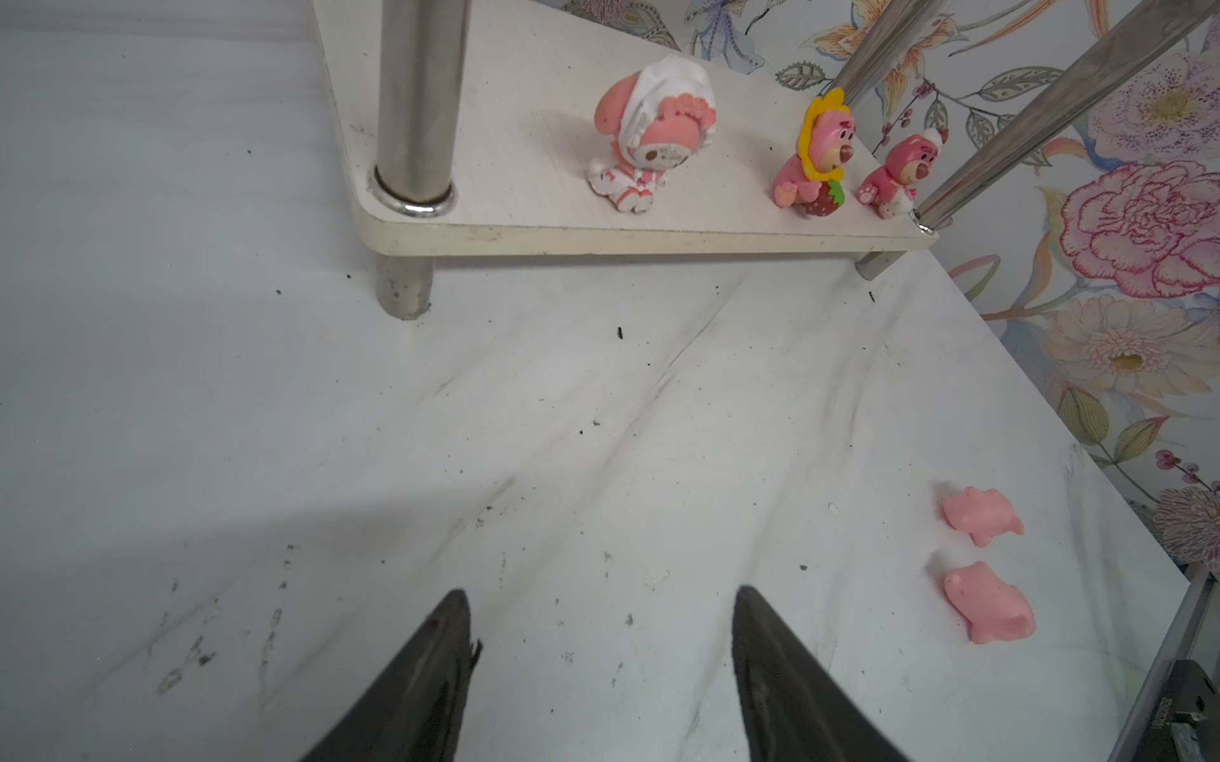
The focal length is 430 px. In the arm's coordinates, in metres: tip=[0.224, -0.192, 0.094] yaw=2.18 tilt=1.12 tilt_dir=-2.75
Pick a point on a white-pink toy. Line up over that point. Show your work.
White-pink toy: pixel (654, 115)
Going straight down, the gripper lands at: (503, 647)
Error right in the image ≈ 0.011 m
Error up in the image ≈ 0.164 m
Image right, in the arm's axes = (cos(yaw), sin(yaw)) = (cos(2.18), sin(2.18)) = (-0.572, 0.820)
Image up, in the arm's axes = (-sin(yaw), cos(yaw)) = (-0.820, -0.572)
Move = error right × image right + error up × image up = 0.011 × (-0.572, 0.820) + 0.164 × (-0.820, -0.572) = (-0.141, -0.085) m
Target = tip + move = (0.224, -0.192) + (-0.141, -0.085) = (0.083, -0.277) m
Distance to move = √((-0.141)² + (-0.085)²) = 0.165 m
Lined up before the move (within 0.02 m)? 0.165 ≥ 0.02, so no
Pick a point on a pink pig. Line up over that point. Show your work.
Pink pig: pixel (997, 612)
Going straight down, the gripper lands at: (503, 647)
Error right in the image ≈ 0.283 m
Error up in the image ≈ 0.021 m
Image right, in the arm's axes = (cos(yaw), sin(yaw)) = (cos(2.18), sin(2.18)) = (-0.572, 0.820)
Image up, in the arm's axes = (-sin(yaw), cos(yaw)) = (-0.820, -0.572)
Move = error right × image right + error up × image up = 0.283 × (-0.572, 0.820) + 0.021 × (-0.820, -0.572) = (-0.179, 0.220) m
Target = tip + move = (0.224, -0.192) + (-0.179, 0.220) = (0.045, 0.028) m
Distance to move = √((-0.179)² + 0.220²) = 0.284 m
Lined up before the move (within 0.02 m)? 0.284 ≥ 0.02, so no
